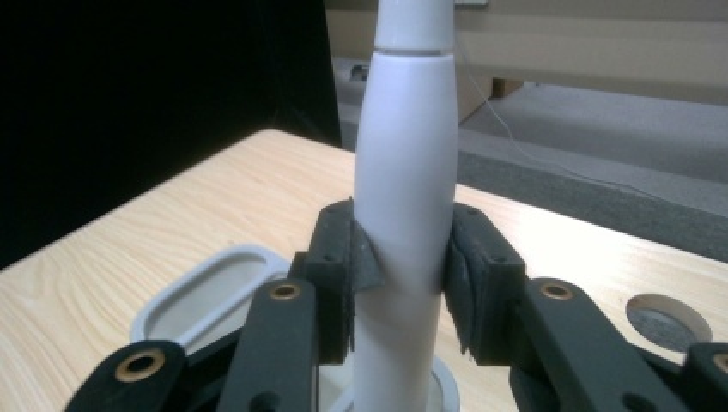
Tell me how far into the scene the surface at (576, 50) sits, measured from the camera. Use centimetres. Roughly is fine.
125 cm.
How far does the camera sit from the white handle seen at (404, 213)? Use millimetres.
86 mm.
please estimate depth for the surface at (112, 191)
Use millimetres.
891 mm.
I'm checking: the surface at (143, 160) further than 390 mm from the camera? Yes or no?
Yes.
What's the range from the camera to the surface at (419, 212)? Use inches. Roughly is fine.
3 in.
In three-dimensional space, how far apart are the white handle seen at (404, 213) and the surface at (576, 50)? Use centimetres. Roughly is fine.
147 cm.
